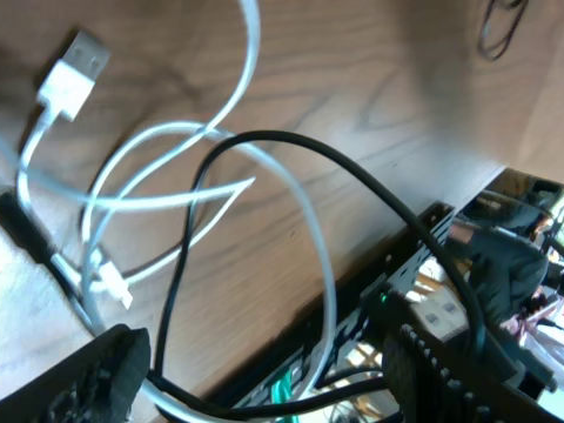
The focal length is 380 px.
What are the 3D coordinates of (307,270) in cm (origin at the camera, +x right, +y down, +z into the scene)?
(2.1, 5.0, 32.4)

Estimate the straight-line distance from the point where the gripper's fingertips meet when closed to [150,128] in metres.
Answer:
0.11

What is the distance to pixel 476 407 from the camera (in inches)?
2.46

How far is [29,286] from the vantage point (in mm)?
153

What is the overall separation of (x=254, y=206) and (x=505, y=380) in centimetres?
23.7

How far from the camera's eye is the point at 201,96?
17.8 centimetres

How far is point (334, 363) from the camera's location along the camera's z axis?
38.4 cm

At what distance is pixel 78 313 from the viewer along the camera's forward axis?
17.5 cm

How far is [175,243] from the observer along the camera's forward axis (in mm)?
203

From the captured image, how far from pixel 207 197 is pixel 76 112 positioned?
82 mm

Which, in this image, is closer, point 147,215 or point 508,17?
point 147,215

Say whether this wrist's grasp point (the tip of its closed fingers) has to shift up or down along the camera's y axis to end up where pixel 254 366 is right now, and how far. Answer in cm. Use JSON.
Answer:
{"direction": "down", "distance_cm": 9.4}

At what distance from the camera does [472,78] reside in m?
0.43

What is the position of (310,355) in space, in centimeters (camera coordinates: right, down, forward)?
(2.6, 13.2, 35.0)

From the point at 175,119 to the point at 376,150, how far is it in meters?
0.20

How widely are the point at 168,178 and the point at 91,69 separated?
0.196 feet

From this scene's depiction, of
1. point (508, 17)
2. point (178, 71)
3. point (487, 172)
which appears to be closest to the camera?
point (178, 71)

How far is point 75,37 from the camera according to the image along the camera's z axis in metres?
0.13

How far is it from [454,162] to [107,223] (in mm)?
449

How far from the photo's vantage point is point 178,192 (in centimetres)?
19.1

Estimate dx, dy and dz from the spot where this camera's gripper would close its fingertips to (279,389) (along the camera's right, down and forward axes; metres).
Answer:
(0.002, 0.116, 0.226)

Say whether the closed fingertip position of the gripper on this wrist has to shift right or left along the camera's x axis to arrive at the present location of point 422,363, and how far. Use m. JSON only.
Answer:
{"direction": "right", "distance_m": 0.034}

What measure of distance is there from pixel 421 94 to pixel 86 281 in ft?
1.02

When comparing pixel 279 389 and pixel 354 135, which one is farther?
pixel 279 389

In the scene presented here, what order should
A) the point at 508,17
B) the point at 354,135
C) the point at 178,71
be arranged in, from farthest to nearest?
1. the point at 508,17
2. the point at 354,135
3. the point at 178,71

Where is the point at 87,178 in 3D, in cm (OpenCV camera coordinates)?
(-8.0, -1.4, 15.3)

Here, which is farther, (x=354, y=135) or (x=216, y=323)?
(x=354, y=135)
